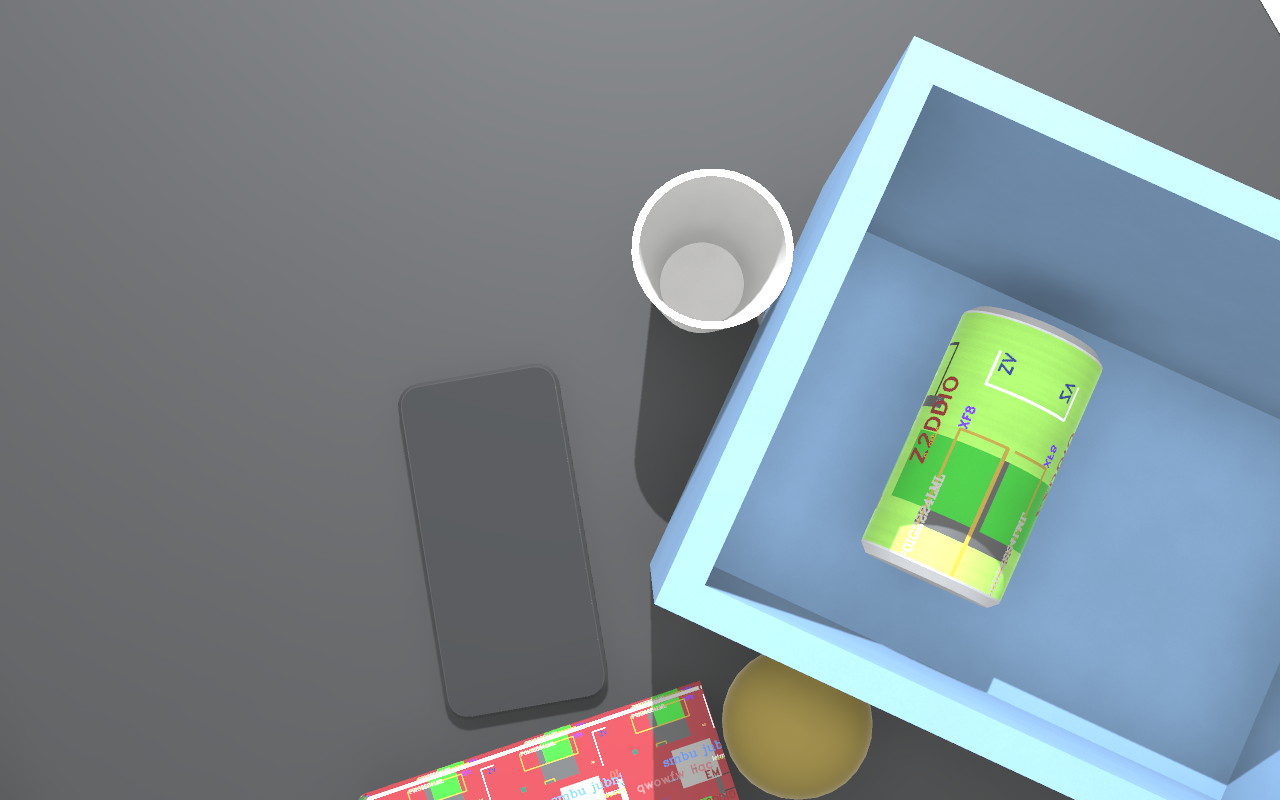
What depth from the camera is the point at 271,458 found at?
0.650 metres

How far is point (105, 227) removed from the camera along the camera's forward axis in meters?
0.657

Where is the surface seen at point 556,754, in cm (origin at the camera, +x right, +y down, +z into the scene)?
(-3.8, 16.0, 61.5)

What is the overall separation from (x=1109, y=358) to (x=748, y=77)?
22.0 cm

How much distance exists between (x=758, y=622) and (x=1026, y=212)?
202 millimetres

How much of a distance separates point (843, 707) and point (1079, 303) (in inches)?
8.18

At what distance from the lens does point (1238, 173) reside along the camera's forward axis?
0.658 metres

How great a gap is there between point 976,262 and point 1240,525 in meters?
0.181

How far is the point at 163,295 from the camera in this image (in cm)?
65.5

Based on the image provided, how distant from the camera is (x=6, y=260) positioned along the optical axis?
656 mm

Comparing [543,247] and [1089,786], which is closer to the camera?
[1089,786]

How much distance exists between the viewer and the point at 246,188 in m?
0.658

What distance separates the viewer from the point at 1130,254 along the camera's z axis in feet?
1.681

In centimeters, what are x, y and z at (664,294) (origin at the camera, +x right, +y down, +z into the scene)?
(1.2, -5.0, 65.1)

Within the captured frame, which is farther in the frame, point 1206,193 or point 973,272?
point 973,272

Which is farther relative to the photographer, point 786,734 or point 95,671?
point 95,671

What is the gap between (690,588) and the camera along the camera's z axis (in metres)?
0.427
